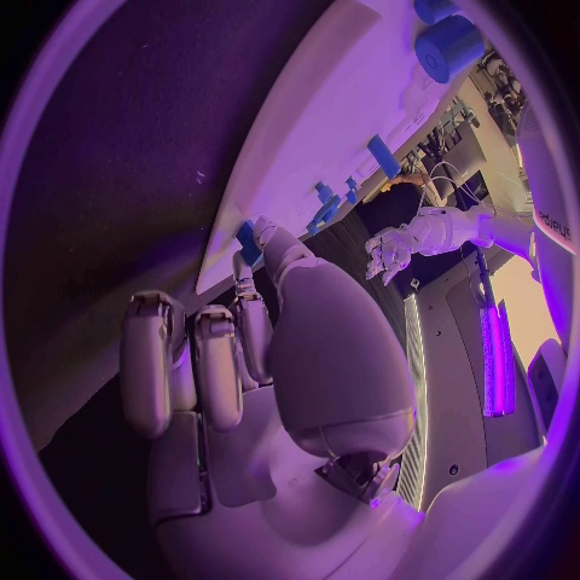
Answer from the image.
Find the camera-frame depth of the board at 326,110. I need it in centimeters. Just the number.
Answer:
5.7
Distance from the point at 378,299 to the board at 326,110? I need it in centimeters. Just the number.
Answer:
190.8
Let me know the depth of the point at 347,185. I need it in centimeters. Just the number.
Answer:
26.3
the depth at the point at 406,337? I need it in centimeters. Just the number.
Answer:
180.8
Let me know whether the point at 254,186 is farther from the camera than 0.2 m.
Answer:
no
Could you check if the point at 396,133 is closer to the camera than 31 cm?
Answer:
yes
